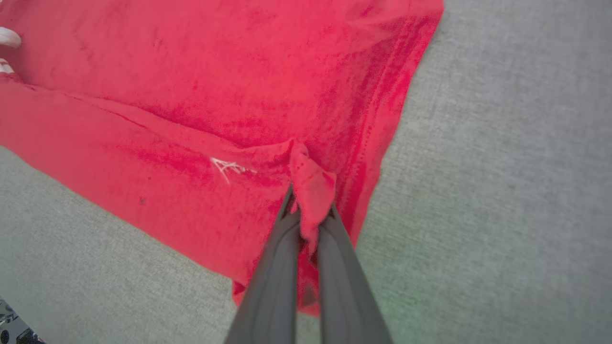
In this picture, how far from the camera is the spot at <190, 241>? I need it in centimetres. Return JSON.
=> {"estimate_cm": 12.8}
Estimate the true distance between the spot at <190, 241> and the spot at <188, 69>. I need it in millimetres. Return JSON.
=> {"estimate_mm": 108}
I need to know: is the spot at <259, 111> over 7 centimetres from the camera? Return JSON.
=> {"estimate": true}
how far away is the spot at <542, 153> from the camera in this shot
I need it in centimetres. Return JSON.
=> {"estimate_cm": 10.9}
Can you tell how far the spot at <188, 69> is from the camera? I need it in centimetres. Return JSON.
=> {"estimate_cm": 15.2}
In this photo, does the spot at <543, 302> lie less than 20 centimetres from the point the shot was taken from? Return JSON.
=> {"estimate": true}
